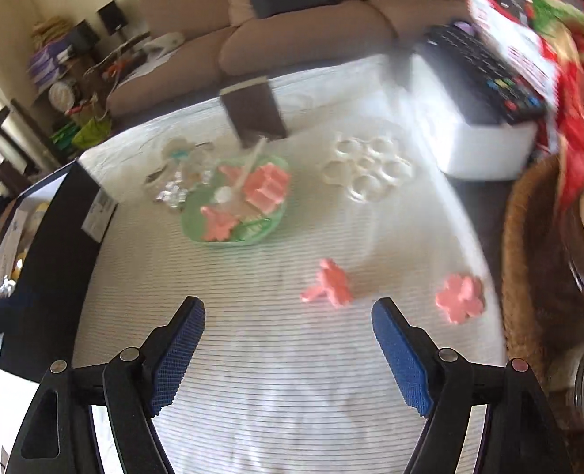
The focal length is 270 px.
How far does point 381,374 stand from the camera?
0.624ft

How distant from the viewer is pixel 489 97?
0.557 ft

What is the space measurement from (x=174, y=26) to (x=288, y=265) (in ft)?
5.13

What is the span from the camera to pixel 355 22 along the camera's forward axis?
2.360 ft

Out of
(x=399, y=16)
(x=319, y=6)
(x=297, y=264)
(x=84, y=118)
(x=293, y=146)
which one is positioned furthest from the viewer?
(x=84, y=118)

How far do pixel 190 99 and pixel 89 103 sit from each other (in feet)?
2.35

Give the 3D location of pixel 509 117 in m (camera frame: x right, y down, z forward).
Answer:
(0.183, -0.097, 0.157)

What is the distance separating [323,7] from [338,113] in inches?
36.22

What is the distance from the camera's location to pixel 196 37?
110.2cm

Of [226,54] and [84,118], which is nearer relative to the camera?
[226,54]

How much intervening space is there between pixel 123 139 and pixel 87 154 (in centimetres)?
15.8

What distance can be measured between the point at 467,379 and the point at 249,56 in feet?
3.37

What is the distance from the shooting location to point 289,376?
20.8 centimetres

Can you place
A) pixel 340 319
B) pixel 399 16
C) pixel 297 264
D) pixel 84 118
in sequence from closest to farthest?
pixel 340 319
pixel 297 264
pixel 399 16
pixel 84 118

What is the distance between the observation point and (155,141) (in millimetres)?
479

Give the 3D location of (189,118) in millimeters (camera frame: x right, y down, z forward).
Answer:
(-206, -238, 483)

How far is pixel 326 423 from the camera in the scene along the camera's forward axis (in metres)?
0.18

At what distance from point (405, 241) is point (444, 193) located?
0.244 feet

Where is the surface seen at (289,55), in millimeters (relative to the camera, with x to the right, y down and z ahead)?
(-6, -626, 789)

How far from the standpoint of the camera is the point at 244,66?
82.8 cm

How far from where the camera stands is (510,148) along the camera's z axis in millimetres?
202

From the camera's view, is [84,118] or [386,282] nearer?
[386,282]

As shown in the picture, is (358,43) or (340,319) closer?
(340,319)
